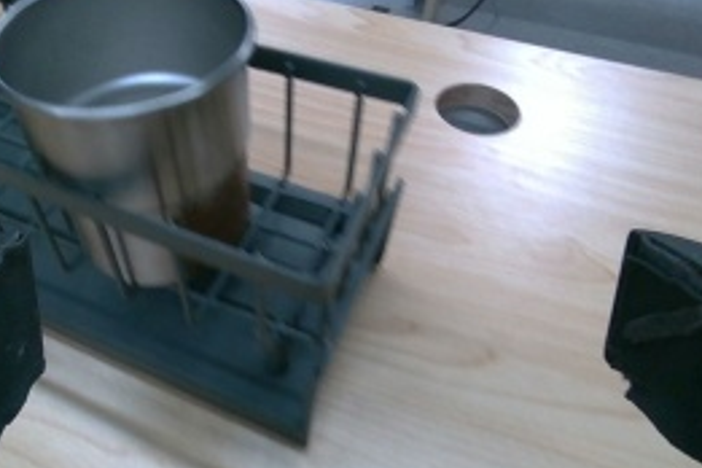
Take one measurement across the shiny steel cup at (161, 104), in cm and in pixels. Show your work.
True size ≈ 6.6 cm
Opposite edges: (8, 101), (245, 106)
Size in the image = sqrt((245 - 8)^2 + (106 - 101)^2) = 237 px
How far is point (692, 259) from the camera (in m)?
0.074
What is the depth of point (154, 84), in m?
0.218
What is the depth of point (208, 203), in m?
0.190
